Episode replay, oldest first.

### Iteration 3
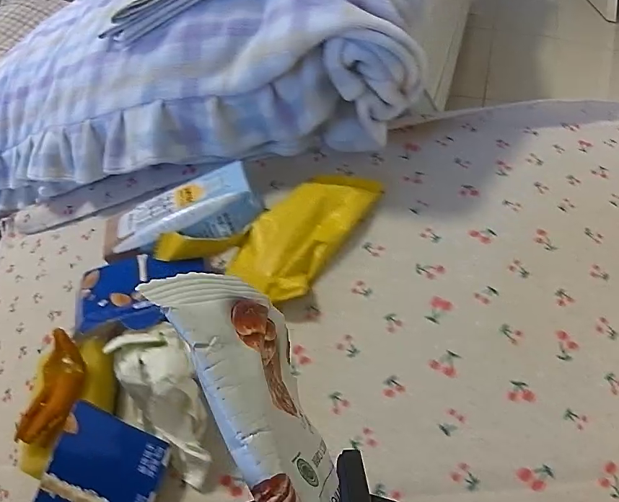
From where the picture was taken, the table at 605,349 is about 202 millimeters away.
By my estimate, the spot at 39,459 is 208 millimeters from the camera.
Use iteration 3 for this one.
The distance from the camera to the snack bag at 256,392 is 75 millimeters.
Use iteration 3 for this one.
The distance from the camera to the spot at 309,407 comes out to 225 millimeters.

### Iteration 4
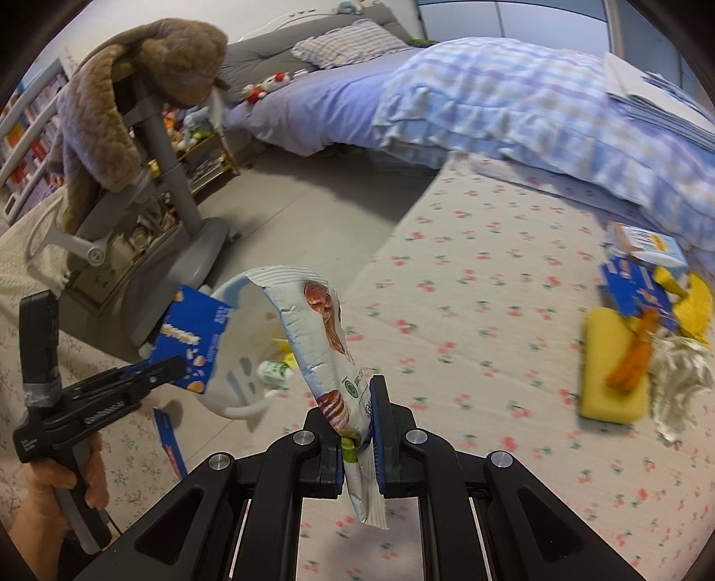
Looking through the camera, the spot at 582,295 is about 197 millimeters away.
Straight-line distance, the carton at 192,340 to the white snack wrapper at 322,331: 198 millimeters.

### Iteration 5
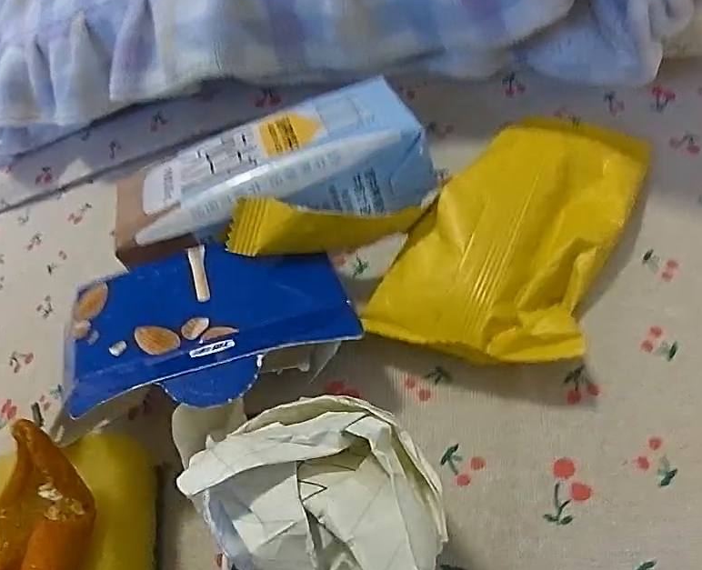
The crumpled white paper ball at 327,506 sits 95 millimeters from the camera.
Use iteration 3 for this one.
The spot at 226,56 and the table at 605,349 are 317 millimeters apart.
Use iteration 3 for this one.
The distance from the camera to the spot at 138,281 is 290 millimeters.
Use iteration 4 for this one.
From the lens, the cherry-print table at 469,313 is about 223 millimeters away.
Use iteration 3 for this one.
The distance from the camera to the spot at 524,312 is 231 millimeters.
